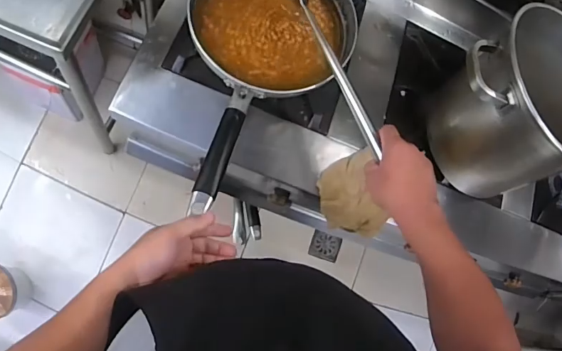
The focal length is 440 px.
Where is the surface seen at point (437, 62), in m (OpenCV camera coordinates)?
(0.326, -0.223, 0.843)

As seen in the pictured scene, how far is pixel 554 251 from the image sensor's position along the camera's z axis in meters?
1.087

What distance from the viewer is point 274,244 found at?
1.498m

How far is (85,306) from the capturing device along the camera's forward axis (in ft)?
1.376

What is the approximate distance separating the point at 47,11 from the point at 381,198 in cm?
59.1

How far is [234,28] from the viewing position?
0.697 metres

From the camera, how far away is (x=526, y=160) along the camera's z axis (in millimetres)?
609

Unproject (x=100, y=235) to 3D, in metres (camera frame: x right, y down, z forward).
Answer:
(-0.604, 0.219, 1.392)

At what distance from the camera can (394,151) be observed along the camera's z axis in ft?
1.825

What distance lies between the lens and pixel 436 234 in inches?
19.44

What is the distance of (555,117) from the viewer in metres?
0.664

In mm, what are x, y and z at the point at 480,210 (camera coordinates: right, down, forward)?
(402, 83, 821)

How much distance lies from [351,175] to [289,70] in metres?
0.207

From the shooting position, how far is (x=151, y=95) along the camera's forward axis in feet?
2.351
